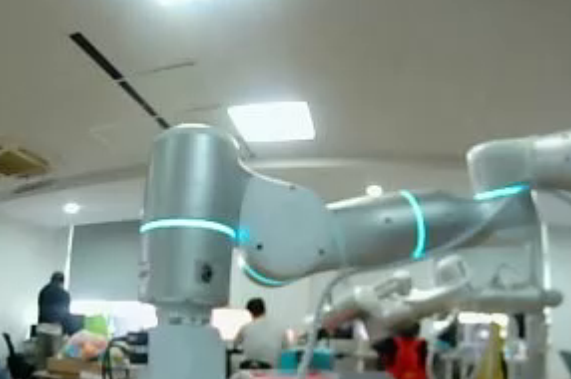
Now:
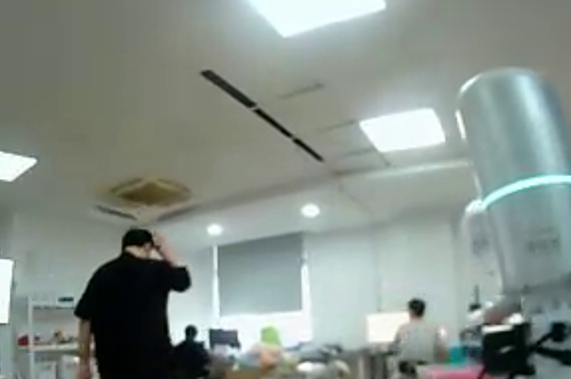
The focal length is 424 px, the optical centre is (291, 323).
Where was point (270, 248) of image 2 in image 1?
[125, 233]
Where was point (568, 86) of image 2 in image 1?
[456, 97]
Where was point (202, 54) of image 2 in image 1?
[77, 17]
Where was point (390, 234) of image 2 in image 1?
hidden
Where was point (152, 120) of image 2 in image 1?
[16, 83]
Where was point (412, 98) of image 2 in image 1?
[285, 88]
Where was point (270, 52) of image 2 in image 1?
[145, 21]
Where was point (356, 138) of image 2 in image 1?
[221, 124]
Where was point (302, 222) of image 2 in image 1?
hidden
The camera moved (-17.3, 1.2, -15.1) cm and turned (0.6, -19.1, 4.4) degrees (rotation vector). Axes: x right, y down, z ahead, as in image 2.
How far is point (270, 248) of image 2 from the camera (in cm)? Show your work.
In image 1: (125, 233)
Lens distortion: too large to triangulate
Depth by eye: about 585.2 cm
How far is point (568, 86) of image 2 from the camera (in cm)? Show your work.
In image 1: (456, 97)
Lens distortion: too large to triangulate
Depth by eye: about 219.1 cm
